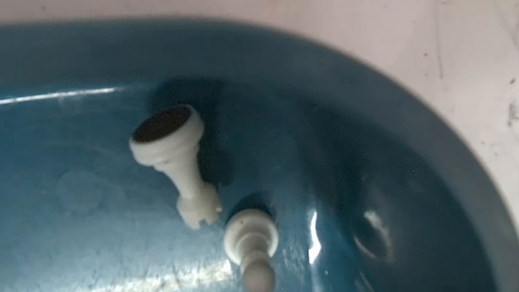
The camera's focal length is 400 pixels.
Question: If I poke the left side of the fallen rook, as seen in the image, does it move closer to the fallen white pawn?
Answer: yes

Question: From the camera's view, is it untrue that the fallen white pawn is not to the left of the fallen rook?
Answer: no

